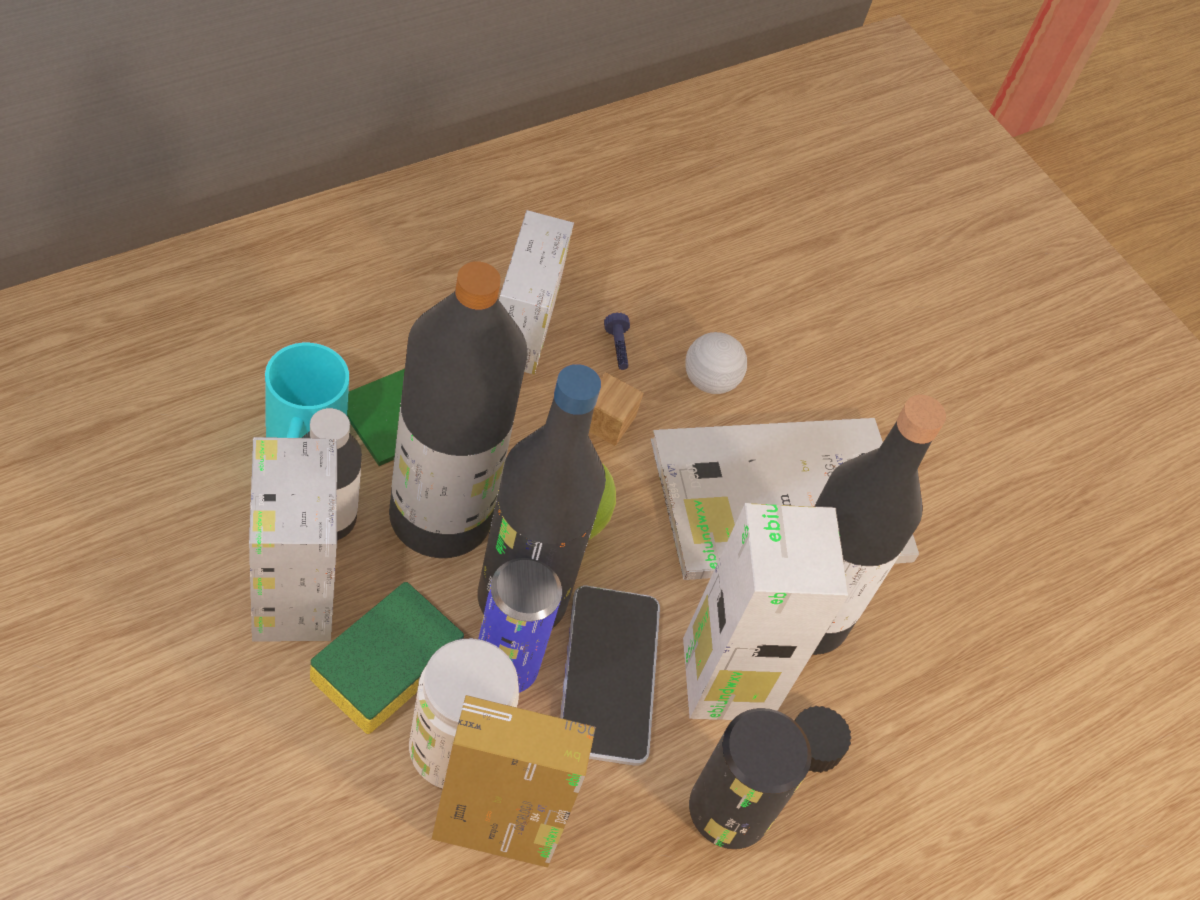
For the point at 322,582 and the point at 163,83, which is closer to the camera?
the point at 322,582

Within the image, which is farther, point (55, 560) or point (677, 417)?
point (677, 417)

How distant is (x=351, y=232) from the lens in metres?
1.498

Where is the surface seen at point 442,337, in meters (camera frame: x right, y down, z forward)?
(-0.111, -0.079, 1.112)

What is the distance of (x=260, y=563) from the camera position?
1145 millimetres

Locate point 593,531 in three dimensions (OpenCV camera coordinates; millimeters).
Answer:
(-5, 68, 1308)

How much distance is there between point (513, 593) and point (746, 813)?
9.23 inches

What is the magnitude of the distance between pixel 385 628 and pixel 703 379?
1.258ft

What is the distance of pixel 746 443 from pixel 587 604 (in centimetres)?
22.6

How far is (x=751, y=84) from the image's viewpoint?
170.9 centimetres

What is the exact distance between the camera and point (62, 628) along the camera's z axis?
122.5 centimetres

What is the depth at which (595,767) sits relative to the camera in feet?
4.050

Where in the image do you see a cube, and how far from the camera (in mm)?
[614, 409], 1383 mm

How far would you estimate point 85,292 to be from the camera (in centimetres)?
140.7

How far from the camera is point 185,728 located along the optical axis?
3.925ft

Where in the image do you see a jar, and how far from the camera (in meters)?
(446, 697), 1.112 meters

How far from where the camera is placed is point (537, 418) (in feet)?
4.635

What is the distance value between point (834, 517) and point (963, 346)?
47.0cm

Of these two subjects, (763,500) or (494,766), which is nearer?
(494,766)
